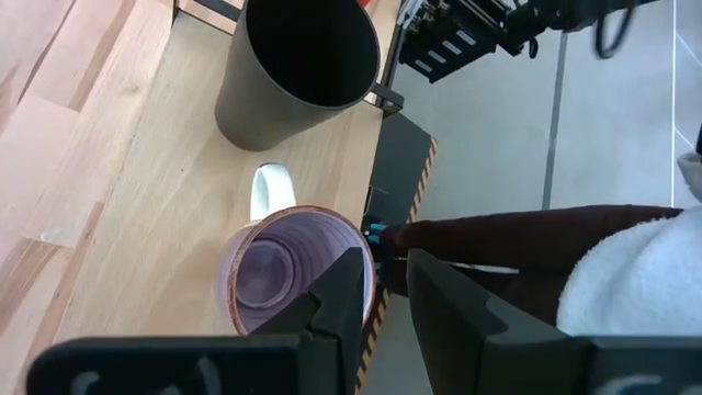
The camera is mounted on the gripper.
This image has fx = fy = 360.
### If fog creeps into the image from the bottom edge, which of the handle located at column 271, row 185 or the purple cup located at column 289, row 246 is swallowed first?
the purple cup

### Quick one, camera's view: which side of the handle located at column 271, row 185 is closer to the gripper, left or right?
right

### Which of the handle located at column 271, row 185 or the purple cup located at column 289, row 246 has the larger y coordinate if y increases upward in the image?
the handle

